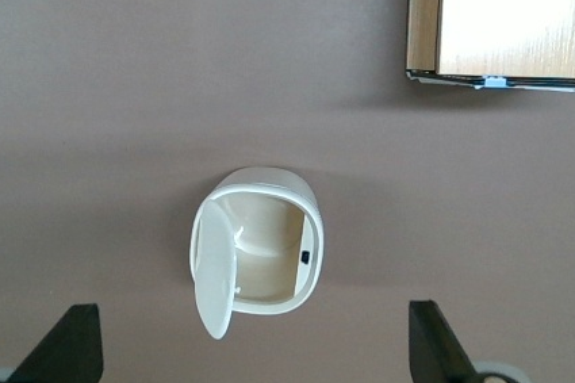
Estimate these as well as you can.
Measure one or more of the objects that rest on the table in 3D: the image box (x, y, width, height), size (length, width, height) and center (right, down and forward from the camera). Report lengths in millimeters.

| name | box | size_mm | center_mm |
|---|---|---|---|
| white plastic container | [189, 168, 134, 172] | [131, 129, 218] | [-30, 50, 561] |

